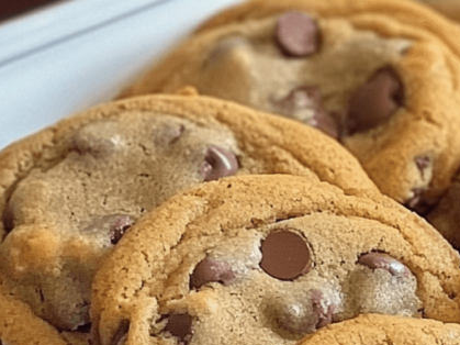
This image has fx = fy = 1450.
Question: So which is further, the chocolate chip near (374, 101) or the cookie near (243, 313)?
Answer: chocolate chip

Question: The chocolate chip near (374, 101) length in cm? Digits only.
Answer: 1.6

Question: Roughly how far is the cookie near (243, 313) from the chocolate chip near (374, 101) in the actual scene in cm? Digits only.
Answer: 7.0

